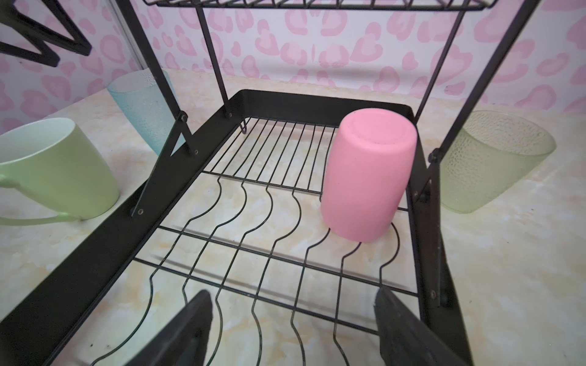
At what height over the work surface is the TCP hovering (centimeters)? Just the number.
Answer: 11.6
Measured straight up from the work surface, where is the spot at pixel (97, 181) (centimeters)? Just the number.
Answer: 4.2
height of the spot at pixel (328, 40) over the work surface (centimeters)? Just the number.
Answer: 8.4
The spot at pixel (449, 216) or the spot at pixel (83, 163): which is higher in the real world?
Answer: spot at pixel (83, 163)
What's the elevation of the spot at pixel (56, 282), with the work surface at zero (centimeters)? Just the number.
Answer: 6.6
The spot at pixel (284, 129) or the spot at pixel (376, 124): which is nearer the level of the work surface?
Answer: spot at pixel (284, 129)
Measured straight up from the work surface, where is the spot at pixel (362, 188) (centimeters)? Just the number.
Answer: 9.3
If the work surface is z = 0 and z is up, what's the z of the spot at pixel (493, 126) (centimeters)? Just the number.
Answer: 8.2
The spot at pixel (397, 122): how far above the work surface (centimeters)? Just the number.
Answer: 12.9
